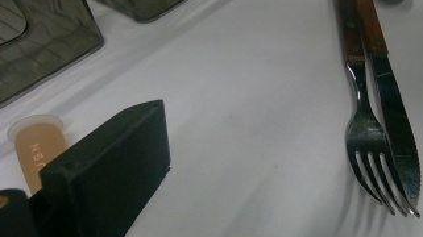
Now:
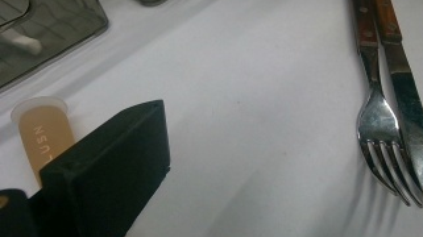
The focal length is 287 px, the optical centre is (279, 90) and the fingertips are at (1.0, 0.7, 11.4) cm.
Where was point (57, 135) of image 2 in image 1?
[53, 152]
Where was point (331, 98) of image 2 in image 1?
[320, 111]
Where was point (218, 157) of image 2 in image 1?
[211, 169]
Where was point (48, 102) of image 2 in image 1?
[43, 119]
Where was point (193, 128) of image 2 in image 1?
[187, 142]
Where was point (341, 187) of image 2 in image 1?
[331, 197]
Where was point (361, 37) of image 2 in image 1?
[349, 52]
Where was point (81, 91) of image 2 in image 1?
[76, 108]
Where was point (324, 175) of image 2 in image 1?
[314, 186]
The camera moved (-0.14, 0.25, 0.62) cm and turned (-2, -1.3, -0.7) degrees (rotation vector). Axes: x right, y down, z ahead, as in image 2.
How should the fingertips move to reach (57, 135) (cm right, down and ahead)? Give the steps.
Match in image 1: (53, 152)
Lens distortion: small
Without the rotation = (53, 152) rotated by (2, 1.3, 0.7) degrees = (64, 138)
Shift in x = 64 - 57 = 7 px, too small to triangulate
Depth: about 12.6 cm
Right of the camera: about -9.9 cm
Down from the camera: about 2.0 cm
From the fingertips = (right, down, depth) - fingertips = (-9.9, 2.0, 12.6) - (1.0, 0.7, 11.4) = (-10.9, 1.3, 1.2) cm
Between the fingers? no
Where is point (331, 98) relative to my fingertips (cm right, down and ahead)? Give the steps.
Match in image 1: (320, 111)
Lens distortion: small
Without the rotation = (320, 111) rotated by (2, 1.3, 0.7) degrees = (326, 102)
Shift in x = 326 - 331 = -5 px, too small to triangulate
Depth: about 16.8 cm
Right of the camera = (x - centre x) * depth / focal length = (331 - 279) * 16.8 / 287 = 3.0 cm
Down from the camera = (y - centre y) * depth / focal length = (98 - 90) * 16.8 / 287 = 0.5 cm
From the fingertips = (right, down, depth) - fingertips = (3.0, 0.5, 16.8) - (1.0, 0.7, 11.4) = (2.0, -0.2, 5.4) cm
Between the fingers? no
